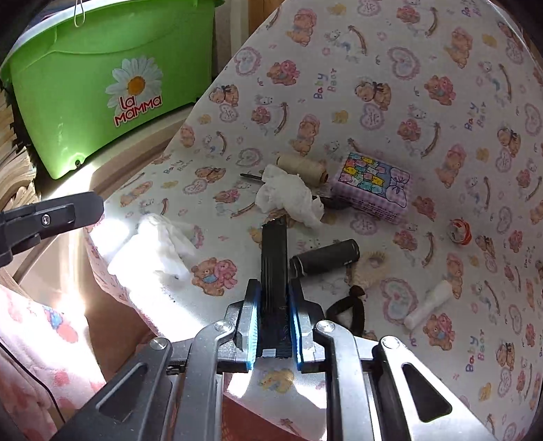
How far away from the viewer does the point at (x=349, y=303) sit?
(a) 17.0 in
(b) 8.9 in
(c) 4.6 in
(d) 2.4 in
(c) 4.6 in
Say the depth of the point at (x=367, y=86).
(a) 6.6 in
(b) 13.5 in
(a) 6.6 in
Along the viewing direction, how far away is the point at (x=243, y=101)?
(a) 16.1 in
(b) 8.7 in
(b) 8.7 in
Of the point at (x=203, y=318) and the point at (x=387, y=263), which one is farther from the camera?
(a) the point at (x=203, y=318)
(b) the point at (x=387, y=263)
(b) the point at (x=387, y=263)
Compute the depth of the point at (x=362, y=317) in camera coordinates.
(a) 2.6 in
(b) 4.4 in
(b) 4.4 in
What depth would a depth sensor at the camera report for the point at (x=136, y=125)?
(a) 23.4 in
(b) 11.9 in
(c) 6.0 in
(b) 11.9 in
